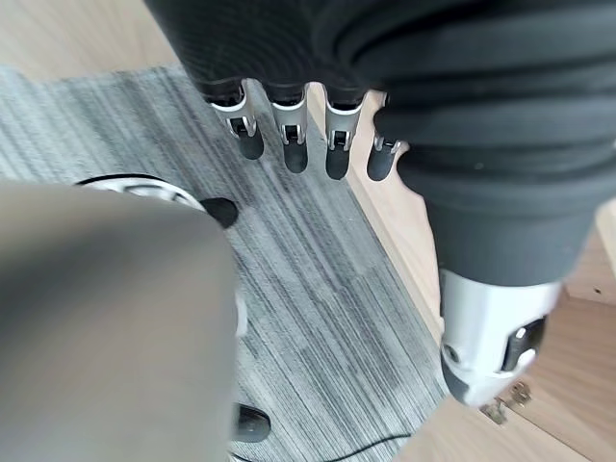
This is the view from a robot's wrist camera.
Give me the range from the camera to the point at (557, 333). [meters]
approximately 0.641 m
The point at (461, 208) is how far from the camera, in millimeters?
approximately 54 mm
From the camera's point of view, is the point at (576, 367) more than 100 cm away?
no
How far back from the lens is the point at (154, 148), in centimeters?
approximately 56.3 cm
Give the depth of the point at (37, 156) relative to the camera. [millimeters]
approximately 517 mm
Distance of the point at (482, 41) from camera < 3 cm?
no
